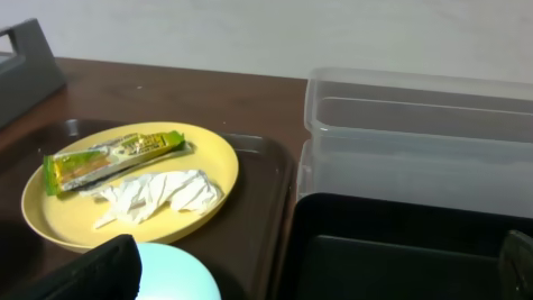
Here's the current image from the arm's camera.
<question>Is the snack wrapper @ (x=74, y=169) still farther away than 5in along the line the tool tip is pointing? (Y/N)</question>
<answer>Y</answer>
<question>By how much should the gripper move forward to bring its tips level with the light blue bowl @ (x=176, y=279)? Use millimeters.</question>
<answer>101</answer>
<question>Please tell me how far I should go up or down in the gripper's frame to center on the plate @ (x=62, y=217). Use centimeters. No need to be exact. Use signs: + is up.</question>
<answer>-12</answer>
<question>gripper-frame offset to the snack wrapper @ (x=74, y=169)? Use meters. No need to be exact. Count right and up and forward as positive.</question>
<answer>-0.23, -0.10, 0.23</answer>
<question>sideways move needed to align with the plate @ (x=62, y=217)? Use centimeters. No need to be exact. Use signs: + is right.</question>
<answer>-21</answer>
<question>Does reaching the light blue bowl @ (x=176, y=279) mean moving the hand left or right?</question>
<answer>left</answer>
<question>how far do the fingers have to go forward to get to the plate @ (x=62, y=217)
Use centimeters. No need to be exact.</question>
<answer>18</answer>
